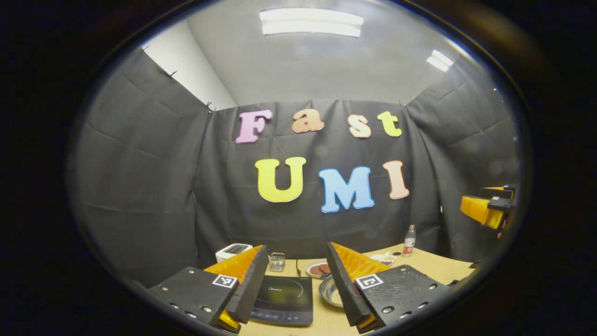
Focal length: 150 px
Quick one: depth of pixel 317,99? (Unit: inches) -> approximately 52.0 in
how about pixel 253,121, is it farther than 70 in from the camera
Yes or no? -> no
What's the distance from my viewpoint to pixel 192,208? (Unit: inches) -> approximately 36.0 in
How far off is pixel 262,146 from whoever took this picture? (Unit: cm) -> approximately 113.6 cm
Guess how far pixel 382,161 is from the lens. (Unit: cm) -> approximately 104.1 cm
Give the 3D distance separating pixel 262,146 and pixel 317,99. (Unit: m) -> approximately 0.778 m
